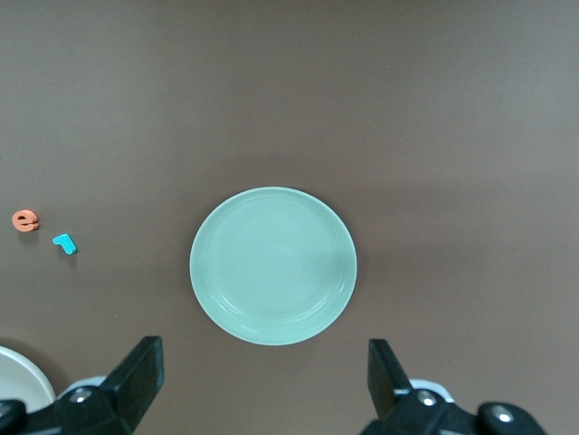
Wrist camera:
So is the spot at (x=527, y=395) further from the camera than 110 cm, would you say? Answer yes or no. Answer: No.
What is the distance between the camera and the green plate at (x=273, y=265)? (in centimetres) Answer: Approx. 43.9 cm.
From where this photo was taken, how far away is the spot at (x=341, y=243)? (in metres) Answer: Approx. 0.421 m.
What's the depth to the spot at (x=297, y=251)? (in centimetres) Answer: Approx. 43.5 cm.
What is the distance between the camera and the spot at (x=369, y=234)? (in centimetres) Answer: Approx. 43.4 cm.
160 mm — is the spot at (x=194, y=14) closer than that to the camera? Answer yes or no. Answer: No.
